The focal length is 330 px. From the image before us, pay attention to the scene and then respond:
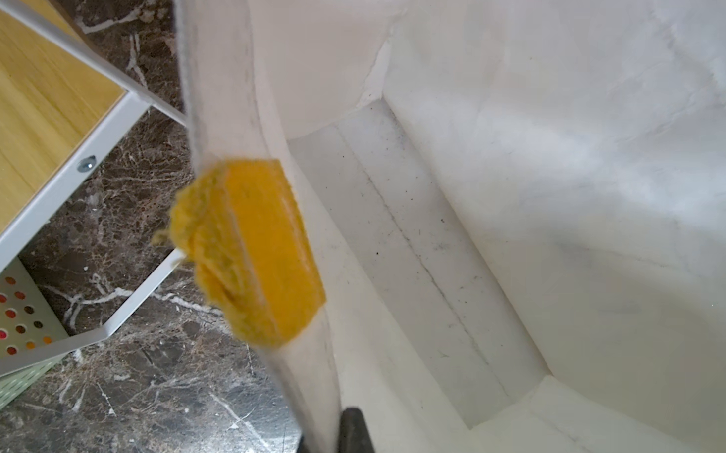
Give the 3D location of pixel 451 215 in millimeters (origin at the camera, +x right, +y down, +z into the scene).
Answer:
(74, -8, 292)

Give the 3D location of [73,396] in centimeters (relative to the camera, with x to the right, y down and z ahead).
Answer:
(-27.5, 15.1, 28.6)

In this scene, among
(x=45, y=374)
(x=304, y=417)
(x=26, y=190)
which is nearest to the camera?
(x=304, y=417)

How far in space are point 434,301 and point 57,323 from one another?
0.34 meters

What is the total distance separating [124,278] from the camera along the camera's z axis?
28.8 cm

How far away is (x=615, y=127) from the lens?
0.17 meters

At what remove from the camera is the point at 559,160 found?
209 mm

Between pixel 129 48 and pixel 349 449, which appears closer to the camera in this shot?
pixel 349 449

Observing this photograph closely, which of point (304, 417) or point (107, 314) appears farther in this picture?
point (107, 314)

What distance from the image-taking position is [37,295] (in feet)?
0.91

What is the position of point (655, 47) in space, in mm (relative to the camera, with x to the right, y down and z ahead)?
(114, -66, 143)

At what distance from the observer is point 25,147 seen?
0.416 feet

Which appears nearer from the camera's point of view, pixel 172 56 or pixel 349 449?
pixel 349 449

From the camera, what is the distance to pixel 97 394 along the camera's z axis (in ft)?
0.94

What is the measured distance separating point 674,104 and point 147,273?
1.203 feet

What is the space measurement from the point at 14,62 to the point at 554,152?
269 millimetres

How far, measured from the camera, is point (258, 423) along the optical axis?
0.29 metres

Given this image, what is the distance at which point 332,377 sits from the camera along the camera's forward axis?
0.08 m

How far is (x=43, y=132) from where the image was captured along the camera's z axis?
12.7 centimetres

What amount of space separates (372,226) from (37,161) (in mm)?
215

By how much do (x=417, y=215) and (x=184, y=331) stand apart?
0.23m

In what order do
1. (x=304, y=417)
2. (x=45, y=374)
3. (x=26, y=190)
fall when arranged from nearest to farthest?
(x=304, y=417) < (x=26, y=190) < (x=45, y=374)

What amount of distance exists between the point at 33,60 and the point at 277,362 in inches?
6.40
